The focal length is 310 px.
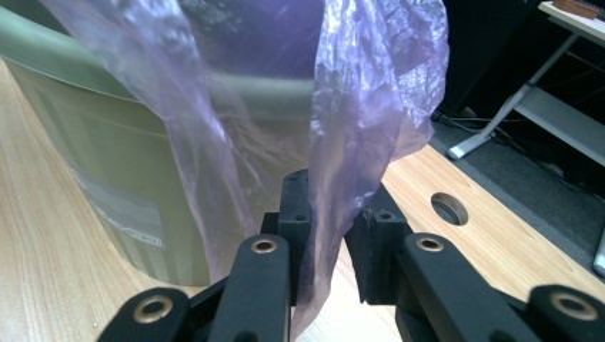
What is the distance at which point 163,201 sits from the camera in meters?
0.146

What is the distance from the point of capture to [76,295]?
212 mm

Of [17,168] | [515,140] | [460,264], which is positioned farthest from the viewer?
[515,140]

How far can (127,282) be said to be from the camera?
227mm

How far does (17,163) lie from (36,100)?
22.0 cm

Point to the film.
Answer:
(371,93)

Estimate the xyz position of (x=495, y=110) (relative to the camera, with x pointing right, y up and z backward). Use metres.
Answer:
(1.100, 0.344, -1.747)

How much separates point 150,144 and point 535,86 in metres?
1.951

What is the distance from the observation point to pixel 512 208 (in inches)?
57.70

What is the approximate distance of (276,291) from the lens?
56 millimetres

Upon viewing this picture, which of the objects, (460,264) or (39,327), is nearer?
(460,264)

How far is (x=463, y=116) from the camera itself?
1.852 metres

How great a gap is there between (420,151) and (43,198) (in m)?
0.428

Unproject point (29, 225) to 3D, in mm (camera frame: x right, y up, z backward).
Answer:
(-207, -42, -234)

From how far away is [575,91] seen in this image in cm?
154.9

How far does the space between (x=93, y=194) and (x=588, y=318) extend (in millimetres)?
187

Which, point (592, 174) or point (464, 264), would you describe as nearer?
point (464, 264)

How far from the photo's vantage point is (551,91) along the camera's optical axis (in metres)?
1.611
